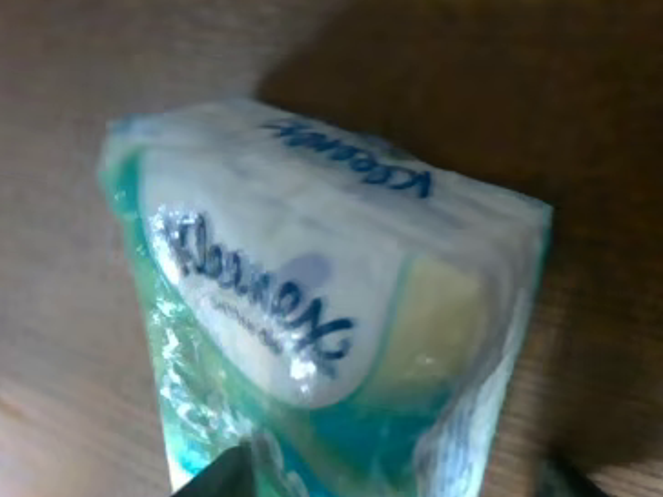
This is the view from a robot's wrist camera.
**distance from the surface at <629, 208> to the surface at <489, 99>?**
22 millimeters

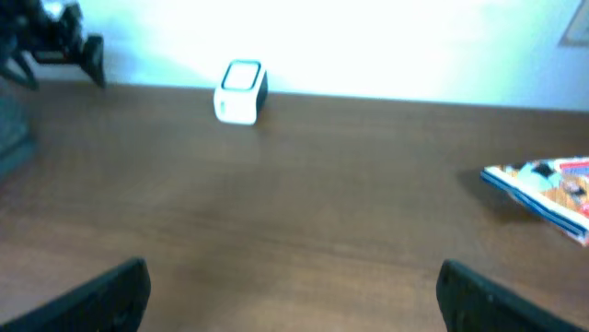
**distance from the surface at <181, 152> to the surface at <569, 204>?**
575 millimeters

